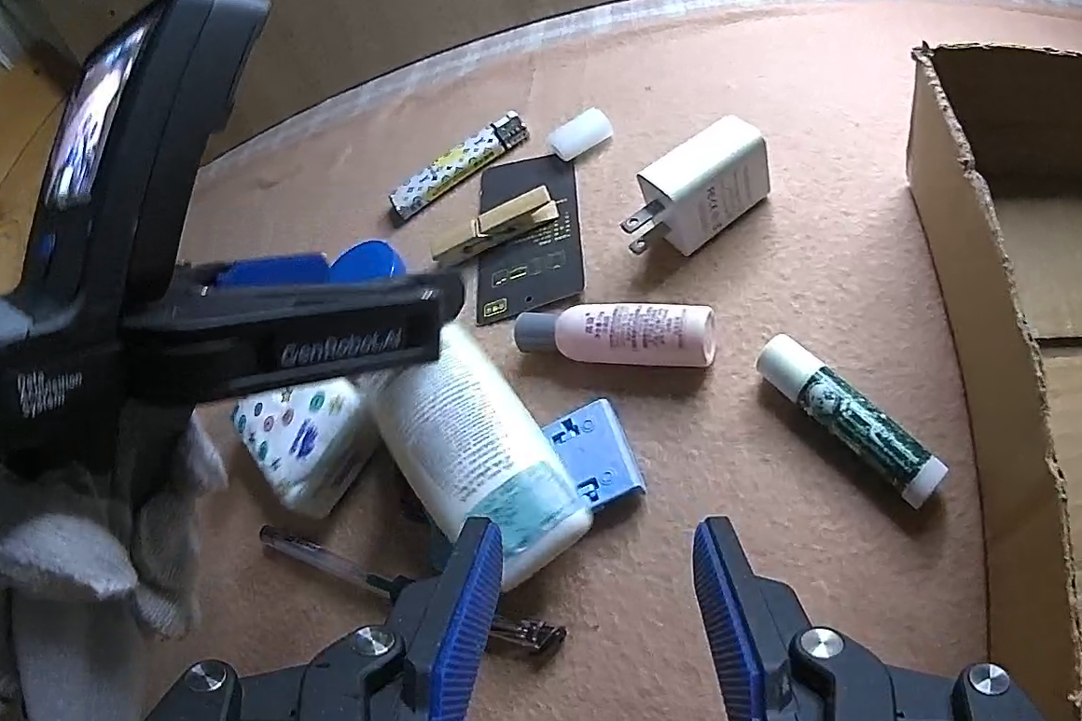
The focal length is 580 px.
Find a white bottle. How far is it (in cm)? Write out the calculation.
Position in the image: (460, 434)
Edges: (418, 495), (534, 420)
Size in the image = sqrt((534 - 418)^2 + (495 - 420)^2) = 138 px
Actual size: about 4.4 cm
Depth = focal length * actual size / size in the image = 580 * 4.4 / 138 = 18.5 cm
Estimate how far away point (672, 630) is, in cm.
16.4
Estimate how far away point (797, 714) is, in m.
0.07
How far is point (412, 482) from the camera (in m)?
0.18
